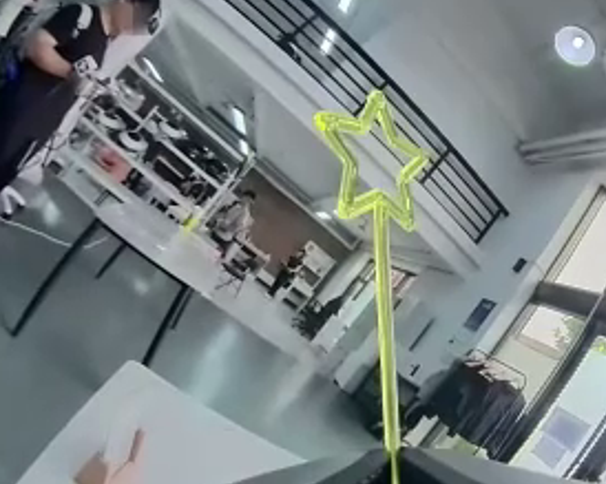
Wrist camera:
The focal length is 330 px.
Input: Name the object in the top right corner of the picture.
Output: It is a round light on the ceiling.
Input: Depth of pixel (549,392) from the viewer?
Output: 7.9 ft
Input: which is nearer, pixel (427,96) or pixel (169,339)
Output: pixel (169,339)
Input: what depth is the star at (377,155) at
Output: 13.4 ft
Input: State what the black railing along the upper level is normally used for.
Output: It is used to keep people from falling off the edge of the upper level.
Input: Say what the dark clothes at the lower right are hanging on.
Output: The dark clothes are hanging on a clothes rack.
